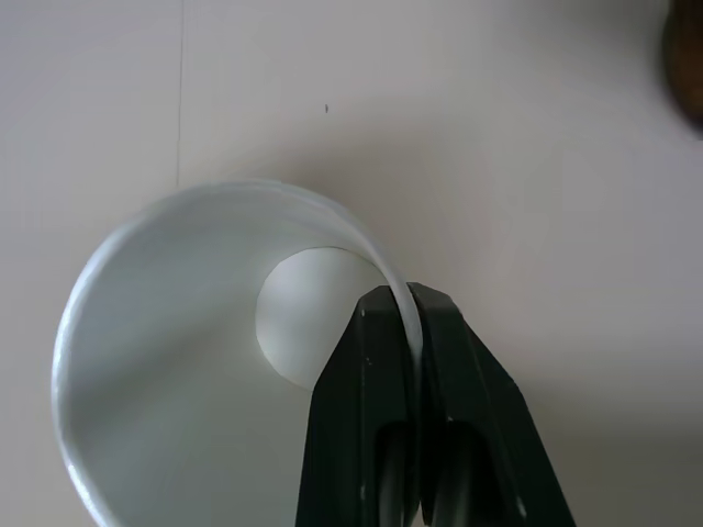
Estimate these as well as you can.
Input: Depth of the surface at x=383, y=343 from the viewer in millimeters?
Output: about 67 mm
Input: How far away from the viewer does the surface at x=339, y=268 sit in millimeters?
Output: about 132 mm
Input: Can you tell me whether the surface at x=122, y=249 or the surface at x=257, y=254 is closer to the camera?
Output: the surface at x=122, y=249
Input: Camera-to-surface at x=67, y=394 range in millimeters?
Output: about 81 mm
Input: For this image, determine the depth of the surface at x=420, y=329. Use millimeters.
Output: about 72 mm
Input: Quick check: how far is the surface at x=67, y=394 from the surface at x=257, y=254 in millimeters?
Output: about 55 mm
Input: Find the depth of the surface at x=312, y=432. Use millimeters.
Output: about 59 mm
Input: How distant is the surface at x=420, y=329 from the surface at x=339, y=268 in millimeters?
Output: about 63 mm
